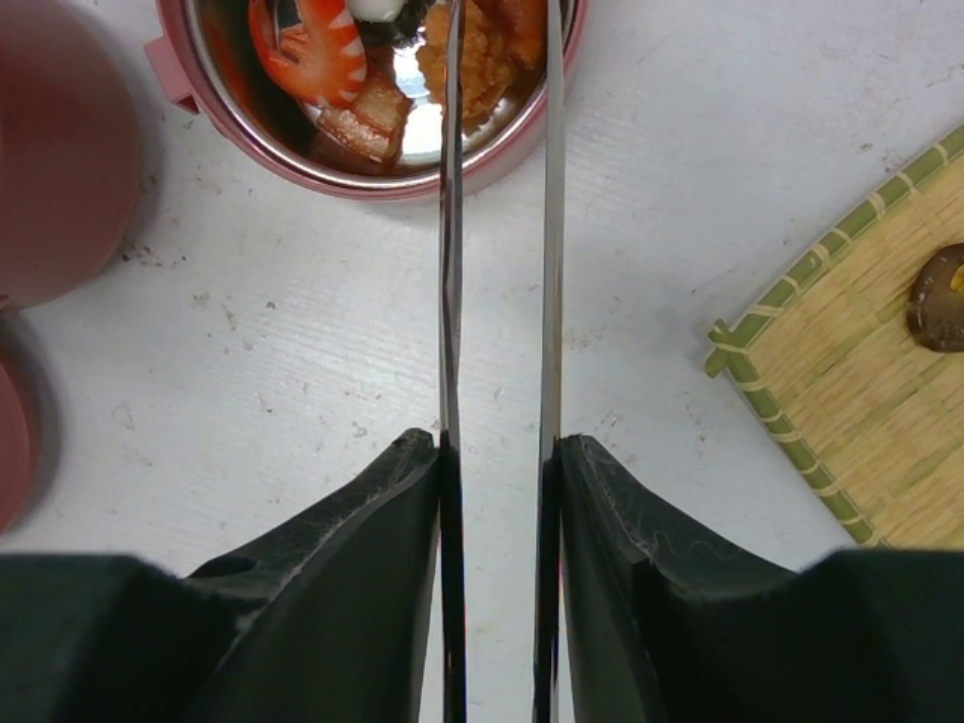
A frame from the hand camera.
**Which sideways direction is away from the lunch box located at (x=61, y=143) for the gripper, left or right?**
right

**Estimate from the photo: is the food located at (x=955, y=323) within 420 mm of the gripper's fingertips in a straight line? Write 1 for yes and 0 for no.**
1

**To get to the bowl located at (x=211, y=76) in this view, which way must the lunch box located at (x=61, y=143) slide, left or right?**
right

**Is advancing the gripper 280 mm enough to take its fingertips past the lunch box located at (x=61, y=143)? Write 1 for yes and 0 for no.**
1

